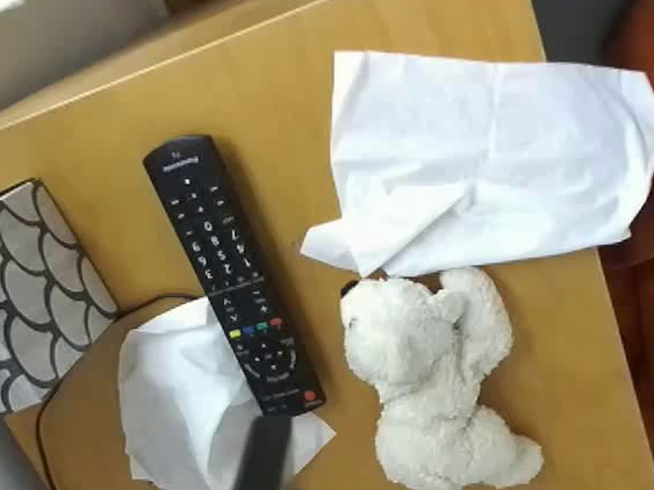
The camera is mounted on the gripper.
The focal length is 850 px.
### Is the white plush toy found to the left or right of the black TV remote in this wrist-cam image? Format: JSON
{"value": "right"}

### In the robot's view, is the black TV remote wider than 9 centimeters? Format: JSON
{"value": false}

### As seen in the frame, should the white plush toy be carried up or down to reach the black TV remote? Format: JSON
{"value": "up"}

